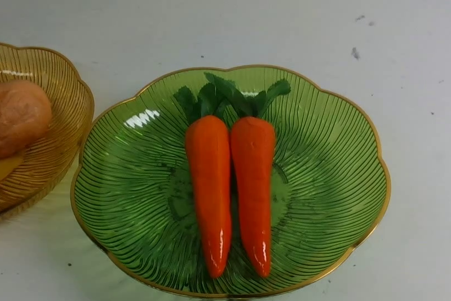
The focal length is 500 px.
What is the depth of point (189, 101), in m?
0.479
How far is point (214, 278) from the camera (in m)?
0.379
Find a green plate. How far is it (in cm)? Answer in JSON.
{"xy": [331, 184], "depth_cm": 42.8}
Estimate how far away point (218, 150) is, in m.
0.416
